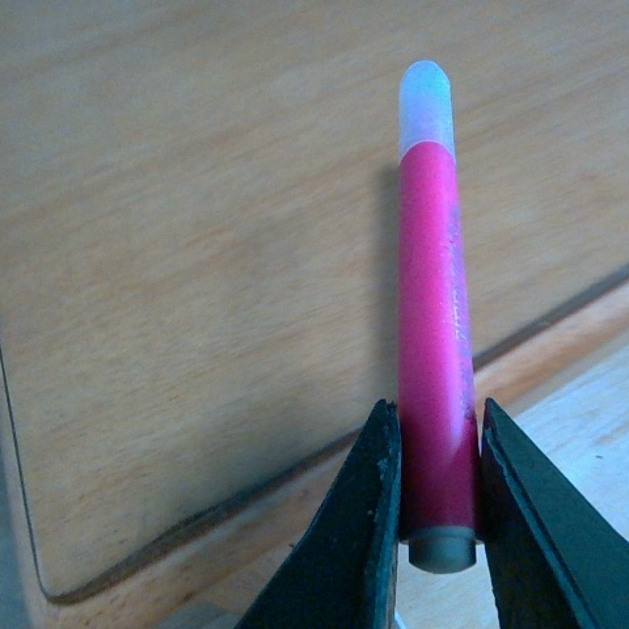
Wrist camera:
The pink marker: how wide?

15 mm.

